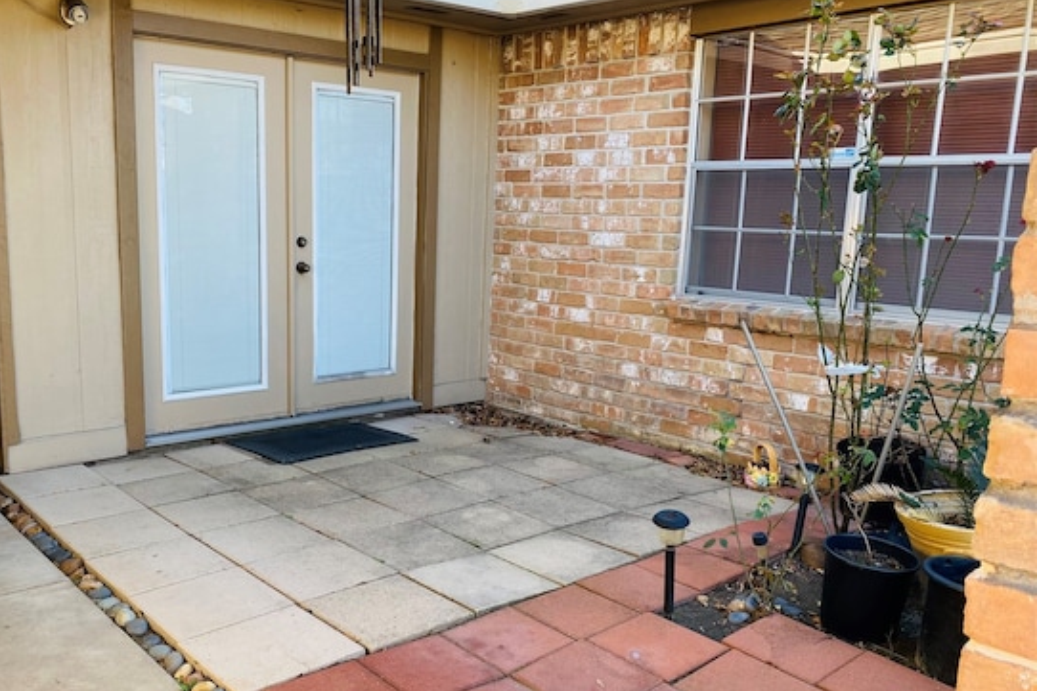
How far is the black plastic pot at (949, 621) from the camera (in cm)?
254.3
